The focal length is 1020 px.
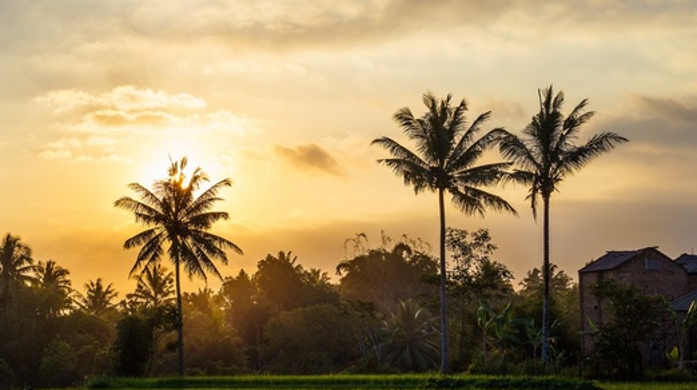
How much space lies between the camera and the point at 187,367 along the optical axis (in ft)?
256

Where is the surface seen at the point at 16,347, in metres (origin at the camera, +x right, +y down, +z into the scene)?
(-25.04, 11.54, 78.11)

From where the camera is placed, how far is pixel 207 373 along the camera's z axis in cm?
7610

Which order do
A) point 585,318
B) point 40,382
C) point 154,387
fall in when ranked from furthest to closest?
1. point 40,382
2. point 585,318
3. point 154,387

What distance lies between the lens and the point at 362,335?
73356mm

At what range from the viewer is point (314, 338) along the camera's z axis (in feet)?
251

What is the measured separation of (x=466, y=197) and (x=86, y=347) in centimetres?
3897

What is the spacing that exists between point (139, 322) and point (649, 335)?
86.7 feet

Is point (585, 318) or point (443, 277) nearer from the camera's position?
point (443, 277)

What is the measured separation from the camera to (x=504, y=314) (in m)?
50.6

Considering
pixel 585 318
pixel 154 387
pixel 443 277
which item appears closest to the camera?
pixel 154 387

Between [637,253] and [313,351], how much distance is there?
2555 cm

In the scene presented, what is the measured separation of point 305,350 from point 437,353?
14892mm

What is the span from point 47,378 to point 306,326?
19548mm

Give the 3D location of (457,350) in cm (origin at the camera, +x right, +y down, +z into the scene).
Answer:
(653, 933, 6111)

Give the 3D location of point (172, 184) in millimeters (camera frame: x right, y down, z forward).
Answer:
(-10029, -575, 58733)

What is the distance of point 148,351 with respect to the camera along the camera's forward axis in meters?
55.1

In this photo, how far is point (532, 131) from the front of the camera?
48.1 meters

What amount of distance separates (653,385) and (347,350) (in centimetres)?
4410

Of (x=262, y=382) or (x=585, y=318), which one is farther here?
(x=585, y=318)

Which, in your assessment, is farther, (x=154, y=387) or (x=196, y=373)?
(x=196, y=373)

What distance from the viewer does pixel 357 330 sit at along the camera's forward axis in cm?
7618

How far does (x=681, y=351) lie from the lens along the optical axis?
143 ft
